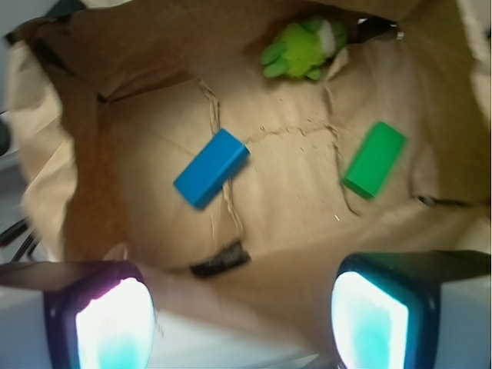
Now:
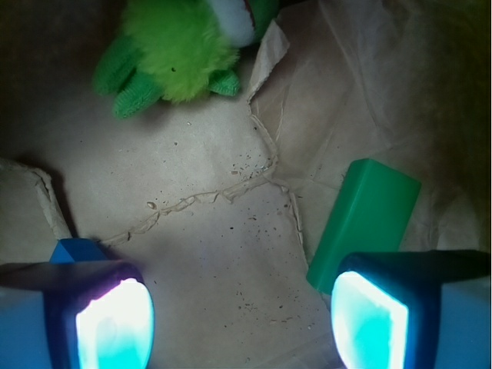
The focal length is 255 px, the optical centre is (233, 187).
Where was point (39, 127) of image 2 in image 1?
[211, 77]
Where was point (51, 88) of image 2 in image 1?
[226, 58]
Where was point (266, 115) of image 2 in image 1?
[329, 94]
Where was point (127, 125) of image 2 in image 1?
[257, 86]
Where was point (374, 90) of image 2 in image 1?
[388, 91]
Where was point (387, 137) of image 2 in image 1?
[392, 117]
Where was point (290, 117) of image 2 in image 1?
[341, 97]
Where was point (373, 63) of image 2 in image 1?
[389, 77]
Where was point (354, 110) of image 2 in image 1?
[376, 100]
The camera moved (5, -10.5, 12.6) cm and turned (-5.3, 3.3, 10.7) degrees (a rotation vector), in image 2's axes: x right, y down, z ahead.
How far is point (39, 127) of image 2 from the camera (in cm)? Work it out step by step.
Match in image 1: (211, 77)
Lens distortion: too large to triangulate
Estimated depth ≈ 14.1 cm
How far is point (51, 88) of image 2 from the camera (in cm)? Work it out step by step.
Match in image 1: (226, 58)
Lens distortion: too large to triangulate
Estimated depth ≈ 13.3 cm
